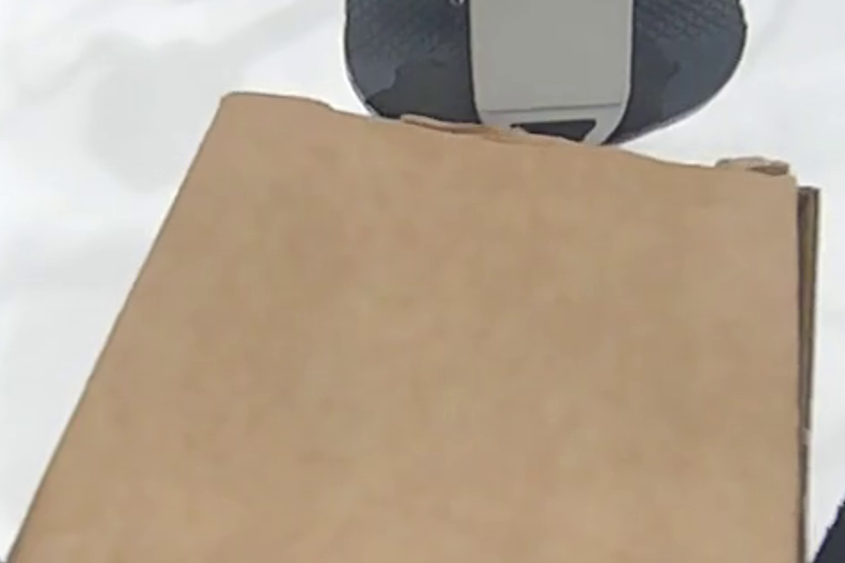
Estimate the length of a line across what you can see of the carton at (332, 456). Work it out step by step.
Actual size ≈ 8.0 cm
Edges: (70, 420), (802, 523)
Size in the image = √((802 - 70)² + (523 - 420)²) = 739 px
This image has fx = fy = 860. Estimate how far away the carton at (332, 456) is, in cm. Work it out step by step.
Distance from the camera = focal length × actual size / size in the image = 860 × 8.0 / 739 = 9.3 cm
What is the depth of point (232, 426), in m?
0.094
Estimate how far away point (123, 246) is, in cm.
21.1
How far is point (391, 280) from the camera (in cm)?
10.4
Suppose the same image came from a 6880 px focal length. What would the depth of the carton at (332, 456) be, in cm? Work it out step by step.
Distance from the camera = focal length × actual size / size in the image = 6880 × 8.0 / 739 = 74.5 cm
